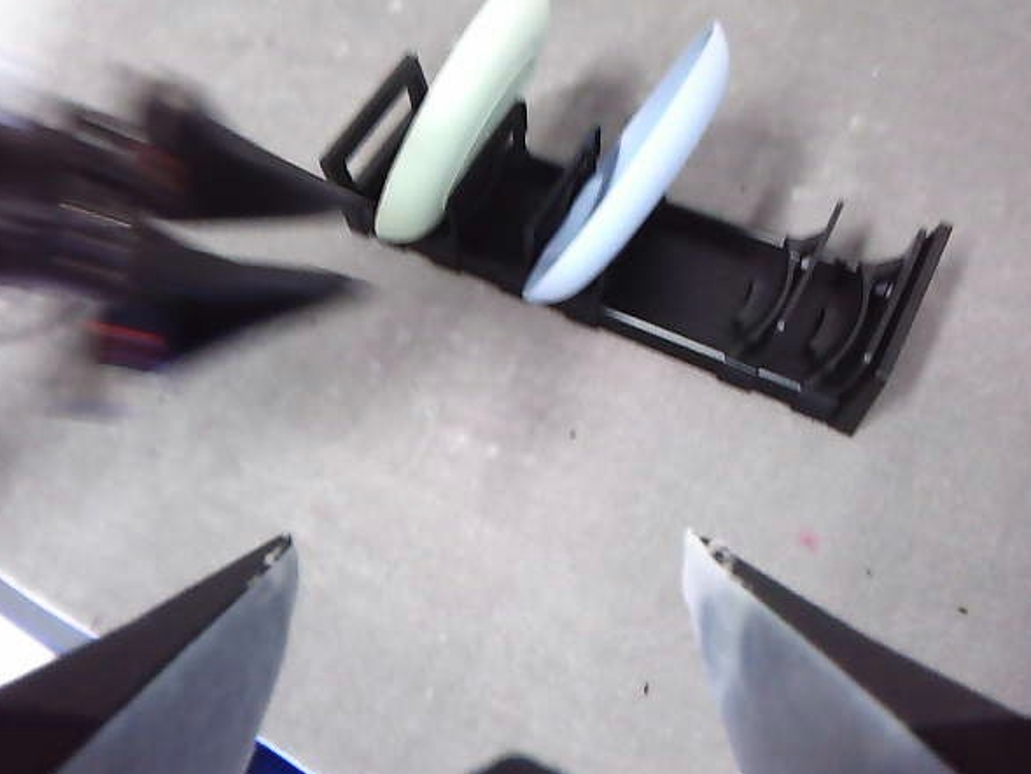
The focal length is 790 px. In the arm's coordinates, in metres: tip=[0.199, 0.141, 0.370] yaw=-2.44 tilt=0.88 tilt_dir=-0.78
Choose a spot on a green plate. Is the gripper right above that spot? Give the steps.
Green plate: pixel (466, 102)
Spot straight below the gripper: (562, 758)
Offset right in the picture ≈ -0.042 m
Offset up in the picture ≈ 0.322 m
Picture right, in the arm's axes = (cos(yaw), sin(yaw)) = (cos(-2.44), sin(-2.44)) = (-0.764, -0.645)
Picture up, in the arm's axes = (-sin(yaw), cos(yaw)) = (0.645, -0.764)
Move = offset right × picture right + offset up × picture up = -0.042 × (-0.764, -0.645) + 0.322 × (0.645, -0.764) = (0.240, -0.219) m
New position = tip + move = (0.199, 0.141) + (0.240, -0.219) = (0.439, -0.078) m
Length of the move = √(0.240² + (-0.219)²) = 0.325 m
Lined up (within 0.02 m)? 0.325 ≥ 0.02, so no
